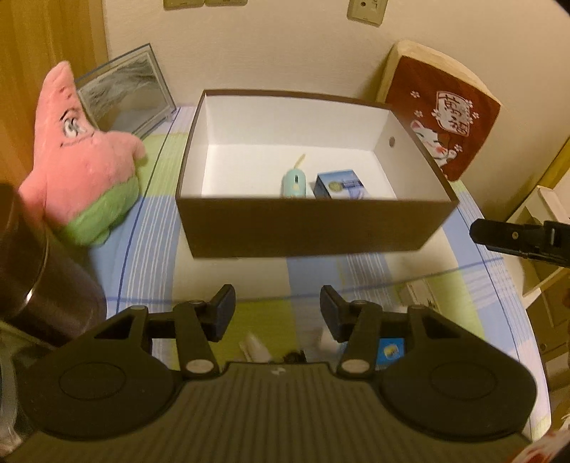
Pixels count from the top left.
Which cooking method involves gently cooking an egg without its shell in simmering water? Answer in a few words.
Poaching the egg

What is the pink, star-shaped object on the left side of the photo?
It is a plush toy.

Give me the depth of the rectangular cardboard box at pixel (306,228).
29.4 cm

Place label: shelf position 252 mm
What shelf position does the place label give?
The label gives a shelf position of 252 mm.

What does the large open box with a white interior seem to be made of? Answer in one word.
Cardboard

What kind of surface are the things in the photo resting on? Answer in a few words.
A light-coloured tabletop

